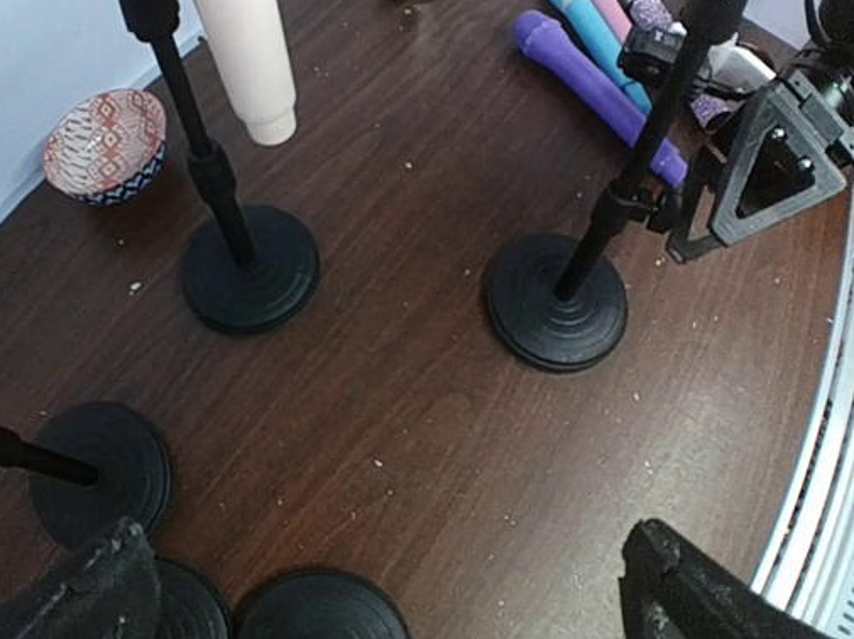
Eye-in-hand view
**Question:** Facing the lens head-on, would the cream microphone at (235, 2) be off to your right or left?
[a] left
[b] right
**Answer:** b

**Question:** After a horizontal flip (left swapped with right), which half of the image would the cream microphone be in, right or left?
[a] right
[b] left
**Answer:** a

